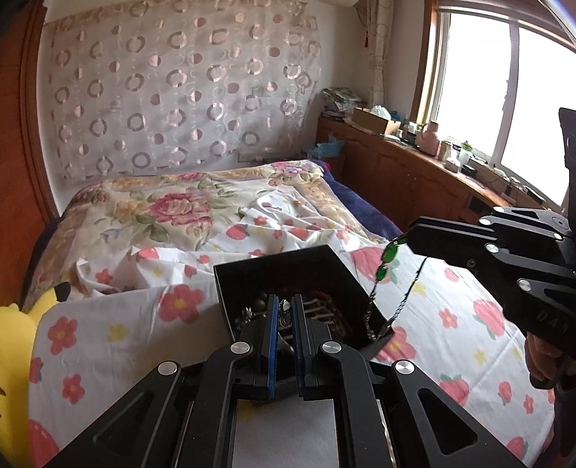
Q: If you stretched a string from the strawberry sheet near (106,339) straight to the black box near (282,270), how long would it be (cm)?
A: 21 cm.
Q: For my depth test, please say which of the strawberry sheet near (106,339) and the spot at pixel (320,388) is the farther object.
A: The strawberry sheet near (106,339).
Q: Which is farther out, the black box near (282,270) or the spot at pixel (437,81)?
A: The spot at pixel (437,81).
